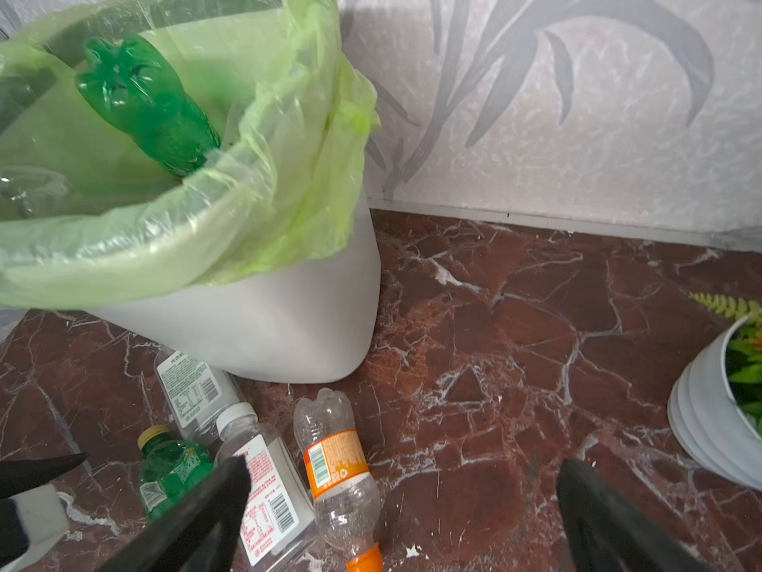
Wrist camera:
### gripper has to go right for the green bottle seen at (x=129, y=86)? Yes or no?
No.

### What is the projected distance from the fingertips to the green bottle seen at (x=129, y=86) along the approach direction (millimeters)?
211 millimeters.

